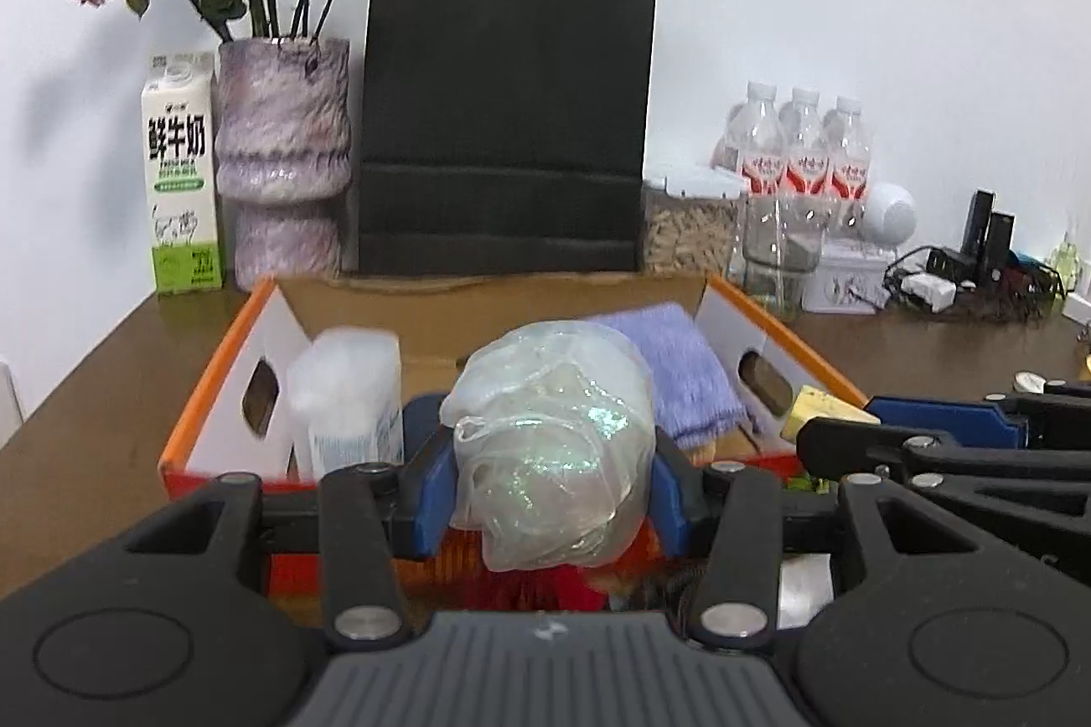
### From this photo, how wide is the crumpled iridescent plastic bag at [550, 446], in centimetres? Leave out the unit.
4.2

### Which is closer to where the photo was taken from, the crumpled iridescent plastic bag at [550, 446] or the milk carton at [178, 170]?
crumpled iridescent plastic bag

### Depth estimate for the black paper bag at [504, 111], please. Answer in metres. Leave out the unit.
0.534

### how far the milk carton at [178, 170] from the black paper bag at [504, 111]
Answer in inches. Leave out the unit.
12.5

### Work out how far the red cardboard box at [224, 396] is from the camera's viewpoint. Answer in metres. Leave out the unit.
0.273

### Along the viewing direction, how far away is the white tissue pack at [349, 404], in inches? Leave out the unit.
10.3

